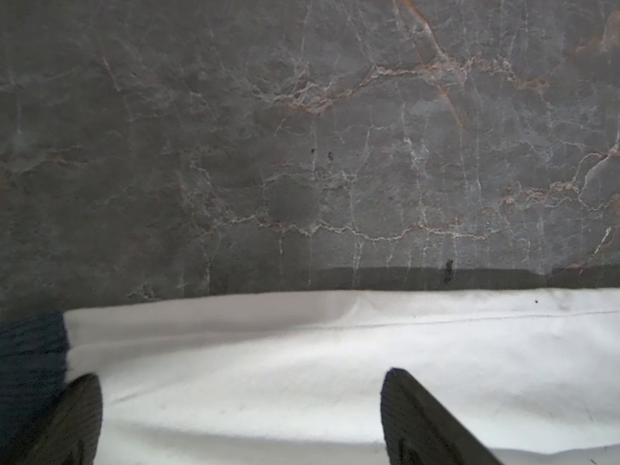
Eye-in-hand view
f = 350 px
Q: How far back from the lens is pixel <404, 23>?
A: 0.132 m
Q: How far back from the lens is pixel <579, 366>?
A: 0.201 m
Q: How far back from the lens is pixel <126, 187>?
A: 0.087 m
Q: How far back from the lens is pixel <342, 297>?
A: 0.127 m
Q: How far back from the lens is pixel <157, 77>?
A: 0.088 m
